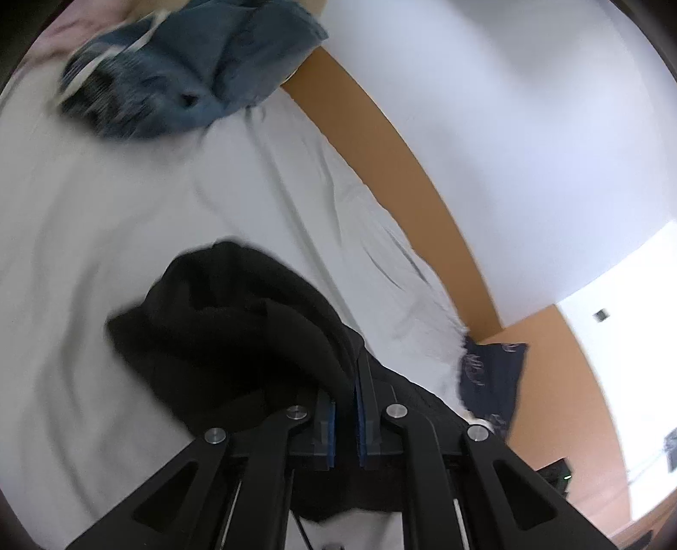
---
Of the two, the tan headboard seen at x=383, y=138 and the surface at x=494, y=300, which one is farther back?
The surface at x=494, y=300 lies farther out.
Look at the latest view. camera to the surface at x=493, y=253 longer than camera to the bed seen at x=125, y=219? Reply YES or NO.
YES.
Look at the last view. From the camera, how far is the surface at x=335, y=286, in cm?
Close to 44.4 centimeters.
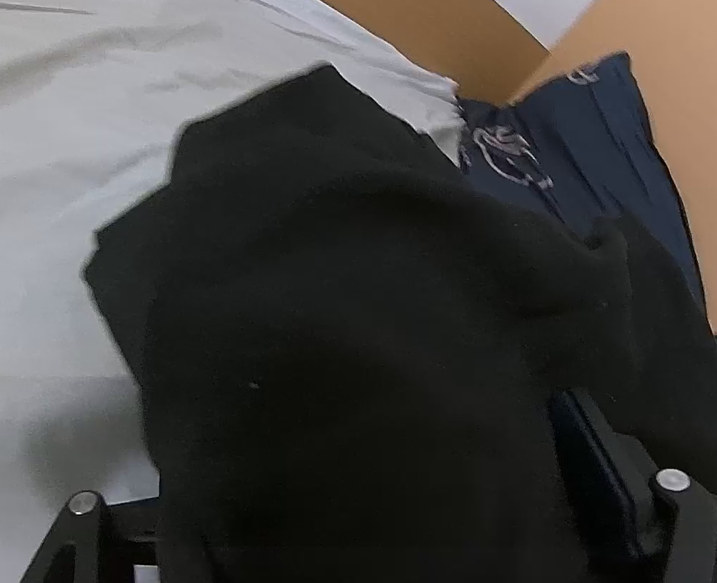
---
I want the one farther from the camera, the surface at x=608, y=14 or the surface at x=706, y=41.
The surface at x=608, y=14 is more distant.
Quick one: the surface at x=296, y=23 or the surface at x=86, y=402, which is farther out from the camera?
It's the surface at x=296, y=23.
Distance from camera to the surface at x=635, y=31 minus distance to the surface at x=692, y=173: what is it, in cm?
I'd say 9.1 centimeters.
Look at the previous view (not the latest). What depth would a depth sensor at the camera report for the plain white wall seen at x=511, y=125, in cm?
It's 66.7 centimeters away.
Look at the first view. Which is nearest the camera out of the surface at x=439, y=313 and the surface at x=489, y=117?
The surface at x=489, y=117, it seems.
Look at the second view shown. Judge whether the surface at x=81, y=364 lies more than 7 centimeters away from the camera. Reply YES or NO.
YES.
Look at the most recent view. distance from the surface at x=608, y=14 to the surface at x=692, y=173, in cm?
Roughly 38.3 centimeters in a straight line.
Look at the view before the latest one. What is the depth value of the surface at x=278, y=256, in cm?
I'd estimate 35.7 centimeters.
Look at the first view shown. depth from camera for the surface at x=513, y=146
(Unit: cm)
I'd say 70.6 centimeters.
